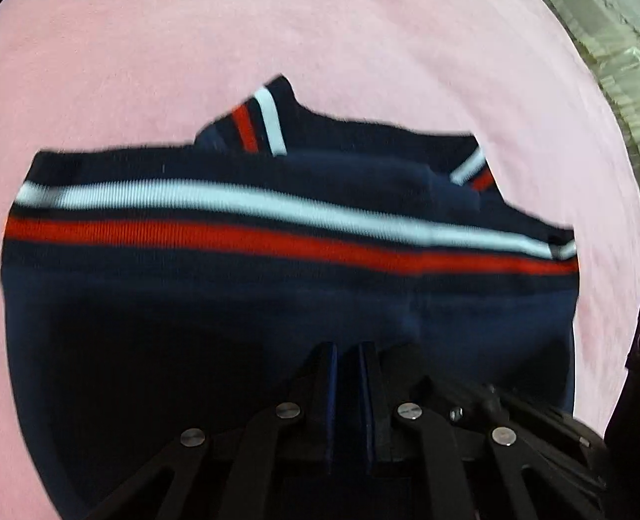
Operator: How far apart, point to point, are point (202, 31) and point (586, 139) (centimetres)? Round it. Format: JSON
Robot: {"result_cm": 64}
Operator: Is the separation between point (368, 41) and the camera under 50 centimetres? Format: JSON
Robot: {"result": true}
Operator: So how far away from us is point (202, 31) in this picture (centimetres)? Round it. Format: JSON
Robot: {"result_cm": 19}
